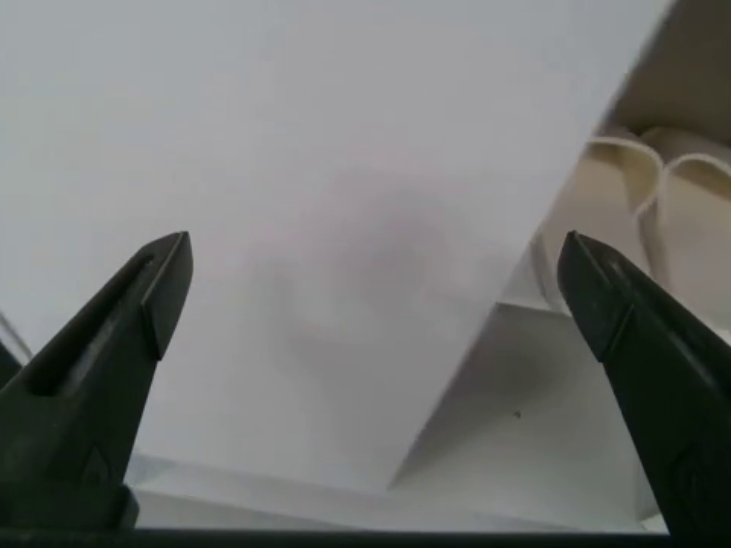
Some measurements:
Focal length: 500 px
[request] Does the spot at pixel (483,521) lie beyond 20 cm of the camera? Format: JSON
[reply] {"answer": true}
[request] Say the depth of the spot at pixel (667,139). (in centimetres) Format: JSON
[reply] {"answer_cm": 37.2}
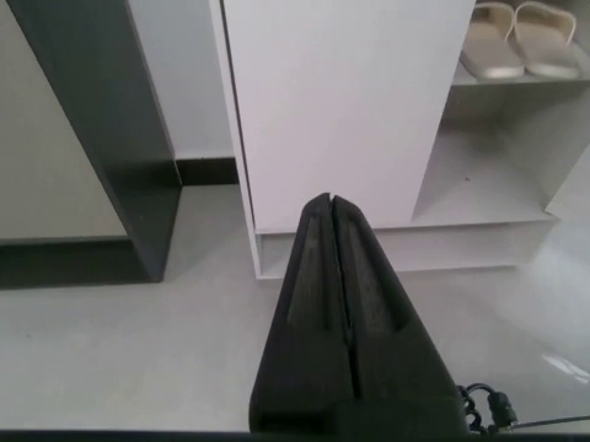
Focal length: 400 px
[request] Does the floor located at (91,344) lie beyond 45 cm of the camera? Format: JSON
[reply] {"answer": true}
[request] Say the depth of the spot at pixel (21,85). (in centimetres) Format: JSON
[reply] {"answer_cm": 40.4}
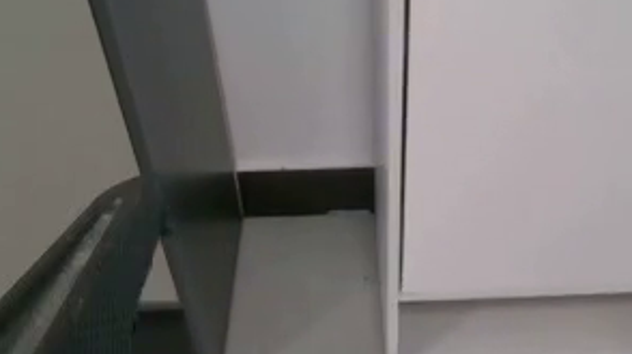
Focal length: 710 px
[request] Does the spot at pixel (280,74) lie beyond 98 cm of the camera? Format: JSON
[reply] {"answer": false}
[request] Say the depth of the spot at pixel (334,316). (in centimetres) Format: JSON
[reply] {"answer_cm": 73.9}
